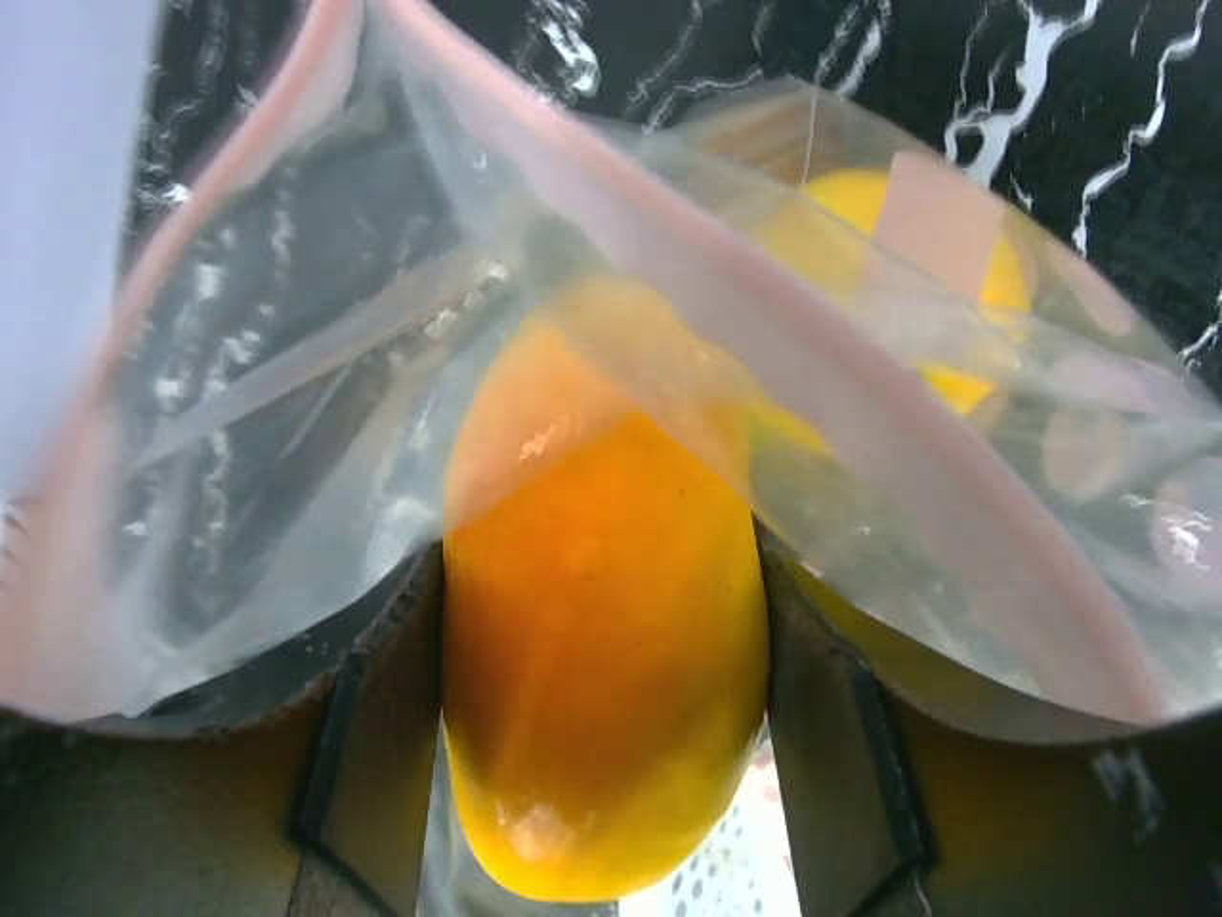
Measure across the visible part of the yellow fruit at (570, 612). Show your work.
Actual size ≈ 5.3 cm
Opposite edges: (445, 612), (764, 612)
Apparent size = 764 − 445 = 319 px
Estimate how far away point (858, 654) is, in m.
0.090
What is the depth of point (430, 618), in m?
0.116
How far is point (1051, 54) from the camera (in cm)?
23.2
